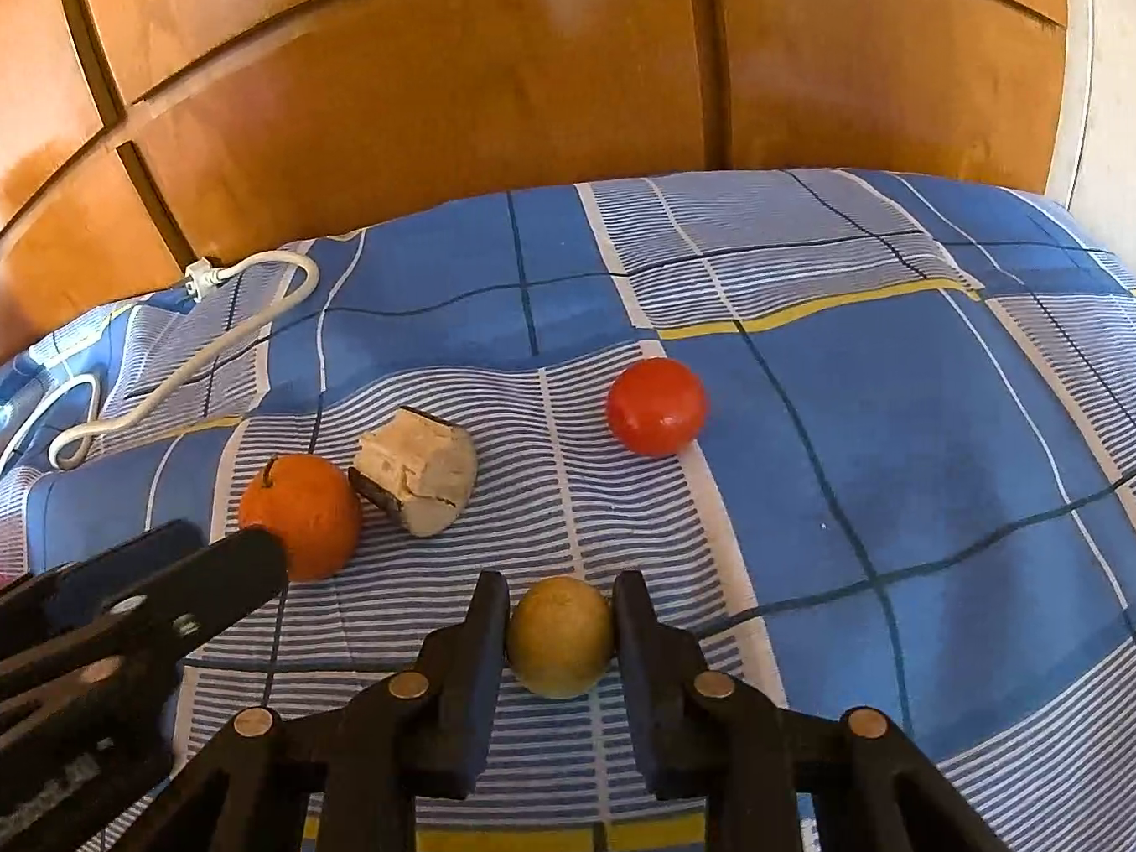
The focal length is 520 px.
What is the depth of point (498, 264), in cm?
22.6
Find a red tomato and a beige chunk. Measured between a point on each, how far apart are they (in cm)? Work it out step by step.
Red tomato: at (656, 398), depth ≈ 14.0 cm
Beige chunk: at (413, 466), depth ≈ 13.1 cm
Gap across the image ≈ 6.7 cm
Depth gap = 14.0 - 13.1 = 0.9 cm
Total distance = sqrt(gap across the image^2 + depth gap^2) = sqrt(6.7^2 + 0.9^2) = 6.8 cm
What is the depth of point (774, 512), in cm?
13.0
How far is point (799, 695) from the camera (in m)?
0.097
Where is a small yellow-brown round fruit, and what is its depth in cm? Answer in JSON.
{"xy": [558, 641], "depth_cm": 10.0}
